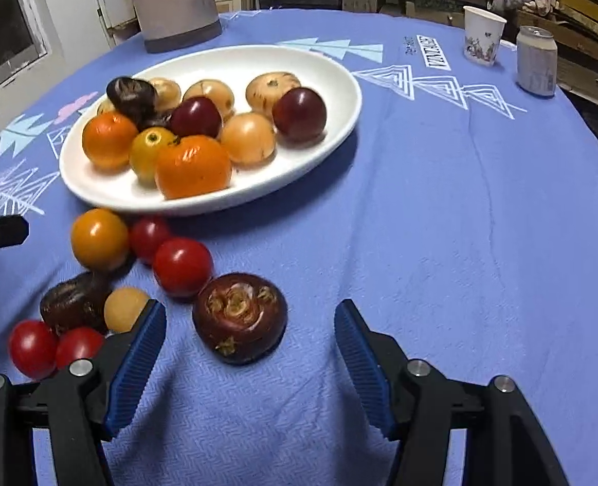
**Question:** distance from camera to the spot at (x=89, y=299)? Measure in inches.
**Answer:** Roughly 5 inches

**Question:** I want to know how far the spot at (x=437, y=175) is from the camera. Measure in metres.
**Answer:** Roughly 0.21 metres

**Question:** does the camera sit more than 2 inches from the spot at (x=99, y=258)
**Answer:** Yep

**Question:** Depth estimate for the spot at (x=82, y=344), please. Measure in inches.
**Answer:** Roughly 4 inches

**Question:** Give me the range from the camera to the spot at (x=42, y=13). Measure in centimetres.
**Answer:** Roughly 76 centimetres

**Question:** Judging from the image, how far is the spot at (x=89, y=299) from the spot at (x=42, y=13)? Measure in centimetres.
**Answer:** Roughly 158 centimetres

